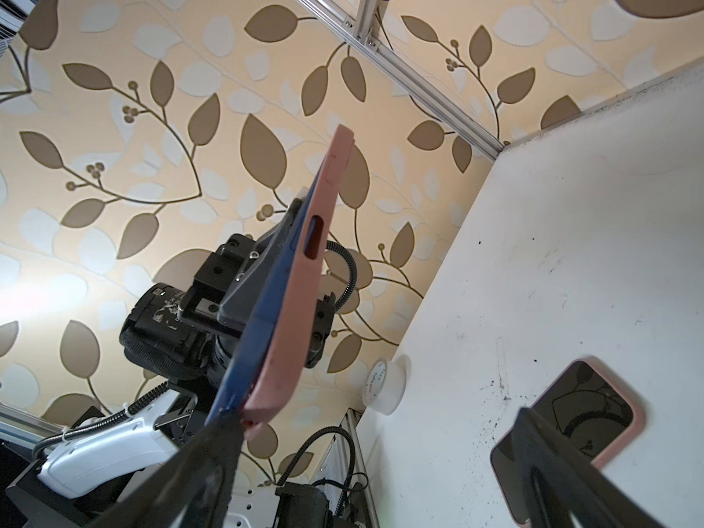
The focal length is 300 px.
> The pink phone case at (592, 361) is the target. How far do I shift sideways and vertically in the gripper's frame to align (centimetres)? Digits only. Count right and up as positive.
[21.8, -13.3]
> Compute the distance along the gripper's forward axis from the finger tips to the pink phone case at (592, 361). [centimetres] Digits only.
15.6
